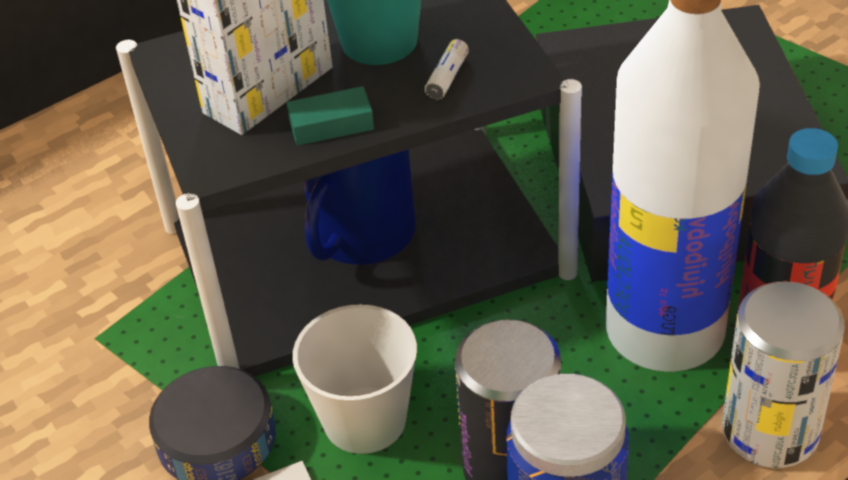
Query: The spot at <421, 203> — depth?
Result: 1.141 m
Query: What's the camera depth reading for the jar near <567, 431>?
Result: 0.810 m
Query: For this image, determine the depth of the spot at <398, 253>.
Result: 1.103 m
